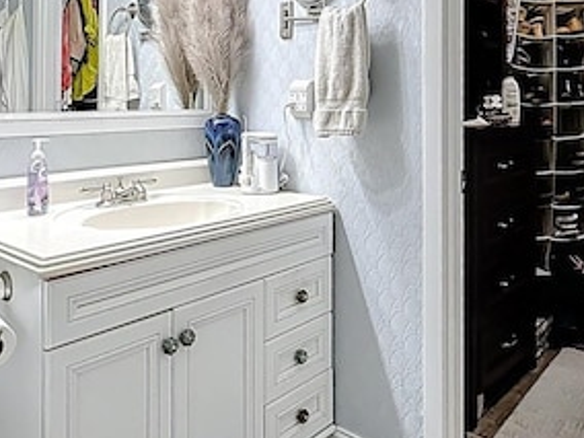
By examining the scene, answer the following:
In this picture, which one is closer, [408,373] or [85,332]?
[85,332]

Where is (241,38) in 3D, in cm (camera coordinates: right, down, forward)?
(-18, -65, 221)

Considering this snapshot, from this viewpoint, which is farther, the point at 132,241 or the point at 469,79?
the point at 469,79

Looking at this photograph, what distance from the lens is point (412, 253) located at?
1.92m

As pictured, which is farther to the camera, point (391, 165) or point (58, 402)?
point (391, 165)

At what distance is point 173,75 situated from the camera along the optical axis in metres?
2.21

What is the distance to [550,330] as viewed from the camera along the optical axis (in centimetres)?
317

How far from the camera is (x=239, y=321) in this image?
1773 mm

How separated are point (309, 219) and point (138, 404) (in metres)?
0.74

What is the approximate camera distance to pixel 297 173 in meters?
2.19

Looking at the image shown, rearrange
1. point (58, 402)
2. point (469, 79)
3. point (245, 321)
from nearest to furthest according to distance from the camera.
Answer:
point (58, 402) → point (245, 321) → point (469, 79)

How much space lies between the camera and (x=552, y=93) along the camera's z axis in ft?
10.4

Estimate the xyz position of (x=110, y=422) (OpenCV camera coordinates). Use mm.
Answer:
(-409, 452, 1478)

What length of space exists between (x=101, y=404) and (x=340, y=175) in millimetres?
1005

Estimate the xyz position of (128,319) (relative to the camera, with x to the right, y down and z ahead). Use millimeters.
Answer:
(-375, 225, 1482)

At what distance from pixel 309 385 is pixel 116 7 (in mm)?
1370

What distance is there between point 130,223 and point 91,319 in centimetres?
57

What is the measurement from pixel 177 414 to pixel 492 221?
4.52 feet

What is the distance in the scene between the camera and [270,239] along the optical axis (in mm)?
1843

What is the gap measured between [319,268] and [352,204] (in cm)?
23

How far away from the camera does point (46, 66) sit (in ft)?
6.14

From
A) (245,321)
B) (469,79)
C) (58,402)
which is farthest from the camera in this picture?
(469,79)

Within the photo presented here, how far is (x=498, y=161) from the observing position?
2.41m
